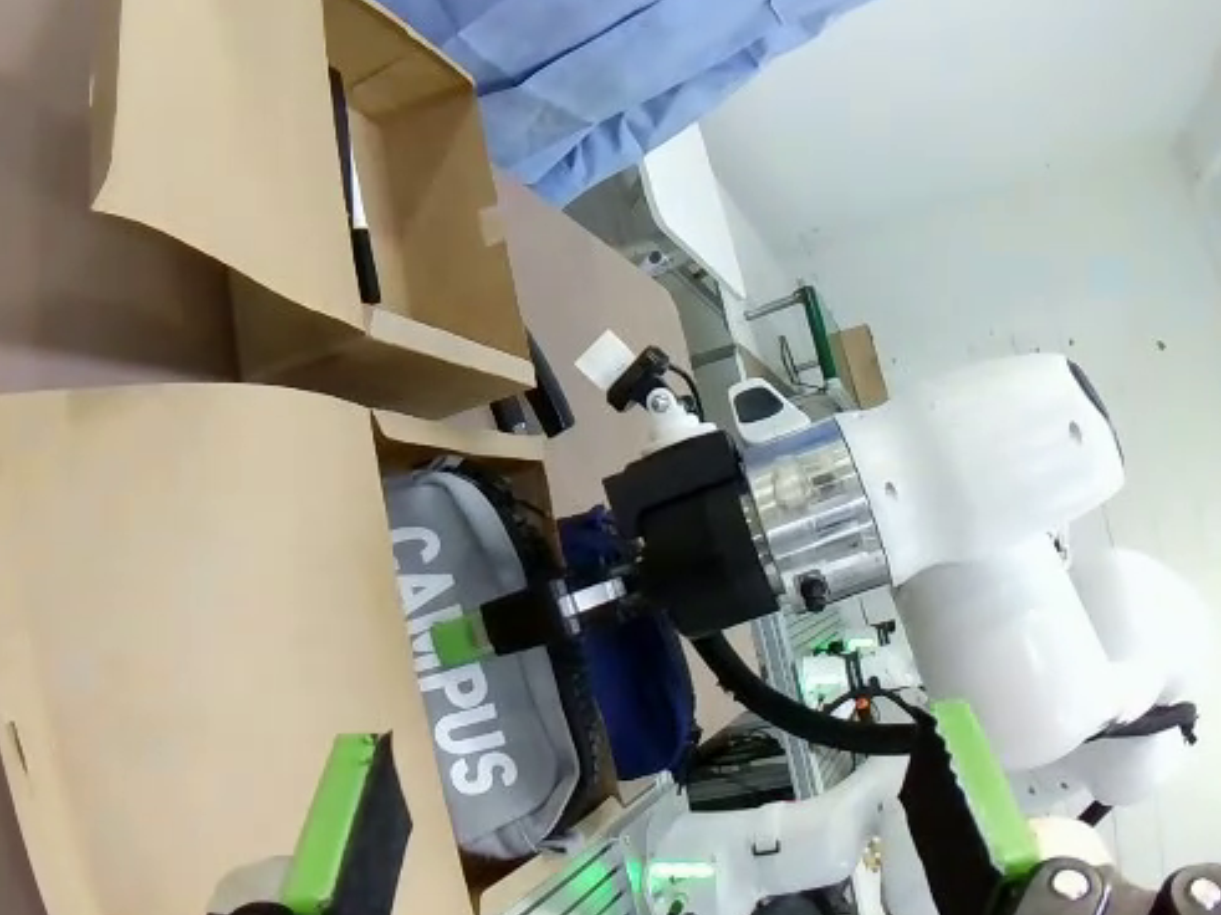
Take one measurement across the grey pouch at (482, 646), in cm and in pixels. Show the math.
True size ~ 20.1 cm
Endpoints: (444, 471), (529, 854)
Size in the image = sqrt((529 - 444)**2 + (854 - 471)**2) = 392 px
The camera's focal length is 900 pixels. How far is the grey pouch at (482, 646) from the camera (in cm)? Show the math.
Depth = focal length * true size / size in the image = 900 * 20.1 / 392 = 46.1 cm
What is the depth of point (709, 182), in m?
1.83
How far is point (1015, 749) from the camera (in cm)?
40.2
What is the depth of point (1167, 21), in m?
2.14
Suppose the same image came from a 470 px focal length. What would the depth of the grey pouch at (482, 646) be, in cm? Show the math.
Depth = focal length * true size / size in the image = 470 * 20.1 / 392 = 24.1 cm
